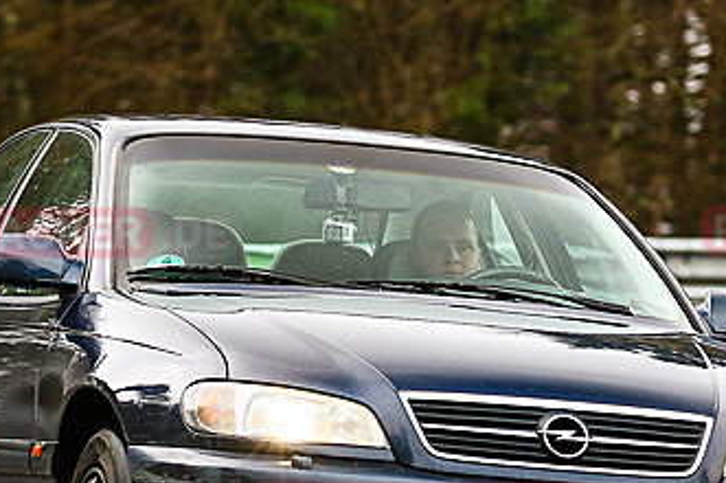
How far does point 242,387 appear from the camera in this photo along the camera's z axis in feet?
48.6

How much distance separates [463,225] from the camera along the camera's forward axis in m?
17.5

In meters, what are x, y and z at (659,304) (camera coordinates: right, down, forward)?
(0.84, 0.18, 17.71)

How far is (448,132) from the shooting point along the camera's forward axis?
6894 cm

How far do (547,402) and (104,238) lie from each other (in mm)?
2091

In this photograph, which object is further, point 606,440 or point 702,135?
point 702,135

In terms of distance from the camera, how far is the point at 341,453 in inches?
579

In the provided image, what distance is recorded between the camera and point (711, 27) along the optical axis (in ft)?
225

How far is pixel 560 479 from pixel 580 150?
177ft

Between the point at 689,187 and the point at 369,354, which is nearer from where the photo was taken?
the point at 369,354

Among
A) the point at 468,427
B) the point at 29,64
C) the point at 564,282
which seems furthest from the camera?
the point at 29,64

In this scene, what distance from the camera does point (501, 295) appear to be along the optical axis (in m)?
17.0

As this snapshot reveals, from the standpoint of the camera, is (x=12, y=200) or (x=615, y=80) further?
(x=615, y=80)

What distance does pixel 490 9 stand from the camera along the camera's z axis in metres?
69.4

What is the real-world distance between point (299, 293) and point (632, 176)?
52.8m

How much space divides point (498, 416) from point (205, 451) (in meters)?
0.73

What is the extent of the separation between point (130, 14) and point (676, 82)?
9.75 meters

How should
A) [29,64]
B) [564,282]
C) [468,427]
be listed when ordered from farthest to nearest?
[29,64] > [564,282] > [468,427]

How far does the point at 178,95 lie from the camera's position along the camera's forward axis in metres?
59.9

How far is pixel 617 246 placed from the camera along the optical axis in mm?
18147

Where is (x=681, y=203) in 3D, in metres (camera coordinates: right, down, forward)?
(3.53, -0.43, 68.96)

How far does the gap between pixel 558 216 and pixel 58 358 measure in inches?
98.7

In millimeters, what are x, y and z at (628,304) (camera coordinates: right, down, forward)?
(750, 177, 17568)
